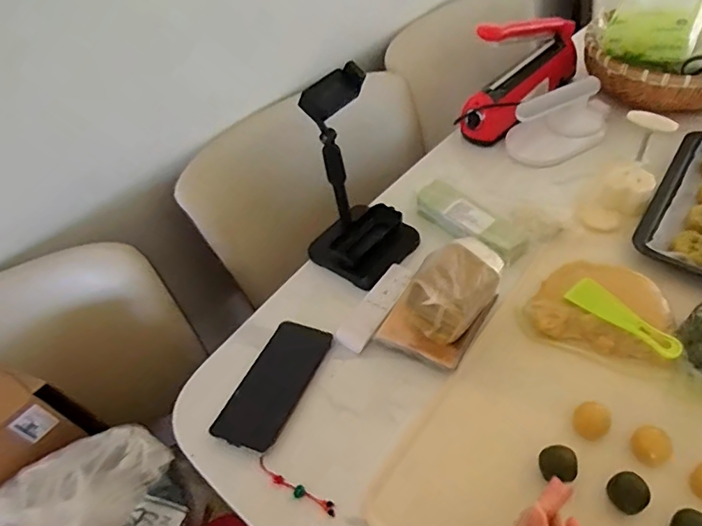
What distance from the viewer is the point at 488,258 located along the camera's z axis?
568 millimetres

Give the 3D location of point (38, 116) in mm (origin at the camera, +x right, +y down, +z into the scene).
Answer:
(-294, -140, 547)

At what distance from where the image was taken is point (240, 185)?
2.727 ft

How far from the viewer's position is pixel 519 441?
50.1 centimetres

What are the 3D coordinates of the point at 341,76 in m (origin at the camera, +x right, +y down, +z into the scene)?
(-0.006, -0.206, 0.576)

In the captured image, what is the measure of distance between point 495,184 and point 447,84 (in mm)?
297

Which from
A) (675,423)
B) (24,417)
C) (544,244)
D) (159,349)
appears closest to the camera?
(675,423)

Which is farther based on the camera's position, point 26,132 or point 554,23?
point 554,23

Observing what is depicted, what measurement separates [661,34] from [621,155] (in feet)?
0.65

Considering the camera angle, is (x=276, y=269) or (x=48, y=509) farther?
(x=276, y=269)

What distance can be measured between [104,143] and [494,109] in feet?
1.88

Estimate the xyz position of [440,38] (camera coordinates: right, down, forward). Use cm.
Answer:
(18.4, -43.9, 98.5)

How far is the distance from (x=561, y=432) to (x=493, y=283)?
17.8cm

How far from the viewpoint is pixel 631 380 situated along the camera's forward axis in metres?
0.52

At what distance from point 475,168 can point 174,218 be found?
1.634ft

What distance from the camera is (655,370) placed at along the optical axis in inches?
20.41

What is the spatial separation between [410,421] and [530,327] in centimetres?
18.2

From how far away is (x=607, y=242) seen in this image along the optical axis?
0.66m

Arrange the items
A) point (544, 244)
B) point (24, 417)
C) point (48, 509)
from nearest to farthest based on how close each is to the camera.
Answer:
point (48, 509) < point (24, 417) < point (544, 244)

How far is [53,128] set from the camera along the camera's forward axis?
1.899ft

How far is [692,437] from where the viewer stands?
0.47m

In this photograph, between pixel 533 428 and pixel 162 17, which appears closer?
pixel 533 428

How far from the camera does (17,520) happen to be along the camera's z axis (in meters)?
0.47
